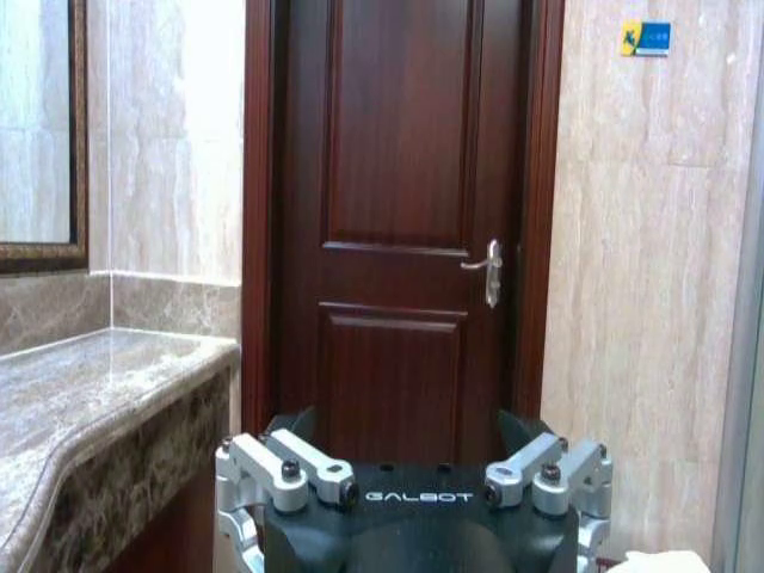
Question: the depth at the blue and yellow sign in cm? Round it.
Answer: 98

